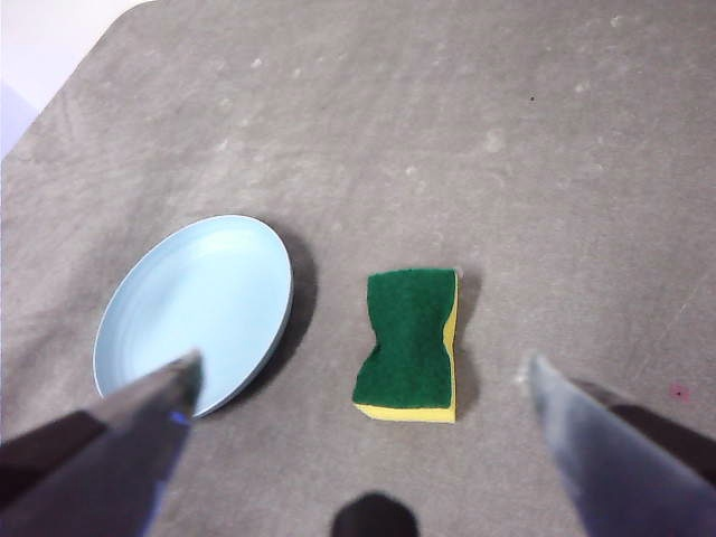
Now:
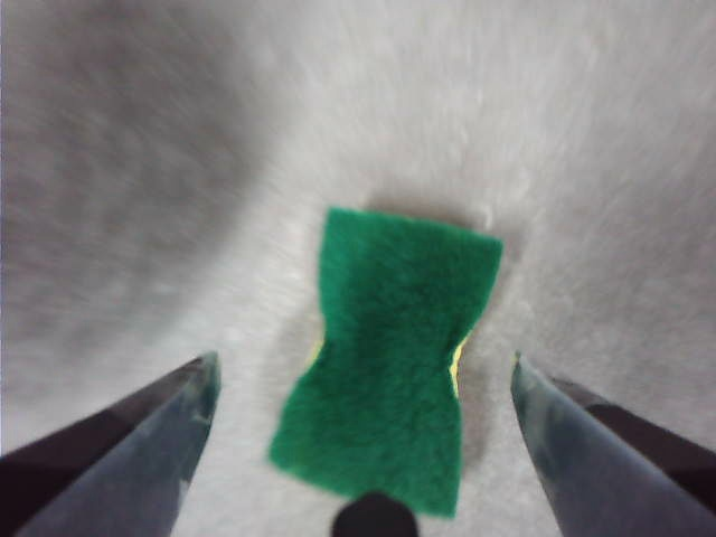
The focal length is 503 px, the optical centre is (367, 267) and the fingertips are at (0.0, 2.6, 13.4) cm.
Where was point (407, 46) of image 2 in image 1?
[405, 204]
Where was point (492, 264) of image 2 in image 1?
[451, 281]
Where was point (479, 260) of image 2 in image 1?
[443, 280]
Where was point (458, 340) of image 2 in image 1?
[442, 323]
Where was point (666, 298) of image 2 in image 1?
[566, 288]
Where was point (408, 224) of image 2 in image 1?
[405, 271]
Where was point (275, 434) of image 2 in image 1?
[355, 387]
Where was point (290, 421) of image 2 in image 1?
[361, 379]
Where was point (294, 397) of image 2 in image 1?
[363, 370]
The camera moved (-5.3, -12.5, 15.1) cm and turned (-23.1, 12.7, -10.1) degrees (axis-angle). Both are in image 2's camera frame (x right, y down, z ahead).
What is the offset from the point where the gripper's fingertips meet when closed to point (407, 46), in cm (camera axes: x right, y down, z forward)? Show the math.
Match in image 1: (405, 204)
Lens distortion: small
Corrected for the turn = (405, 204) rotated by (23.1, -12.7, 10.1) degrees = (321, -28)
Shift in x = 321 − 407 = -86 px
Pixels from centre = 321 − 367 = -46 px
Depth = (focal length × move right − pixels from centre × move ahead) ÷ shift = (503 × (-5.3) − (-46) × 15.1) ÷ (-86) = (-2665.9 − (-694.6)) ÷ (-86) = -1971.3 ÷ (-86) = 22.9 cm
Right of the camera = (x − centre x) × depth ÷ focal length = (407 − 367) × 22.9 ÷ 503 = 1.8 cm
Down from the camera = (y − centre y) × depth ÷ focal length = (46 − 267) × 22.9 ÷ 503 = -10.1 cm
Offset = (right, down, depth) − fingertips = (1.8, -10.1, 22.9) − (0.0, 2.6, 13.4) = (1.8, -12.7, 9.5) cm
Is that point where the fingertips would close? no
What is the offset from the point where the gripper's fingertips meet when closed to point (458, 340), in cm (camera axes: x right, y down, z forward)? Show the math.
Match in image 1: (442, 323)
Lens distortion: small
Corrected for the turn = (442, 323) rotated by (23.1, -12.7, 10.1) degrees = (337, 119)
Shift in y = 119 − 340 = -221 px
Pixels from centre = 119 − 267 = -148 px
Depth = (focal length × move down − pixels from centre × move ahead) ÷ shift = (503 × (-12.5) − (-148) × 15.1) ÷ (-221) = (-6287.5 − (-2234.8)) ÷ (-221) = -4052.7 ÷ (-221) = 18.3 cm
Right of the camera = (x − centre x) × depth ÷ focal length = (458 − 367) × 18.3 ÷ 503 = 3.3 cm
Down from the camera = (y − centre y) × depth ÷ focal length = (340 − 267) × 18.3 ÷ 503 = 2.7 cm
Offset = (right, down, depth) − fingertips = (3.3, 2.7, 18.3) − (0.0, 2.6, 13.4) = (3.3, 0.1, 4.9) cm
Is that point where the fingertips would close? no
